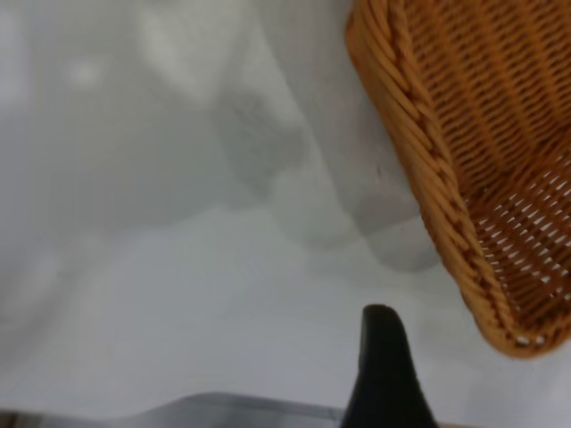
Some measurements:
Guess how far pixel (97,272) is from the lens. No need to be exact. 27 centimeters
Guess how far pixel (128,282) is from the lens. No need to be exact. 27 centimeters
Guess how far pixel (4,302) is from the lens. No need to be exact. 26 centimeters
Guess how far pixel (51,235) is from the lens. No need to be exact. 26 centimeters
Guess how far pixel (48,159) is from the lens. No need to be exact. 25 centimeters
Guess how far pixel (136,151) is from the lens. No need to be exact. 26 centimeters
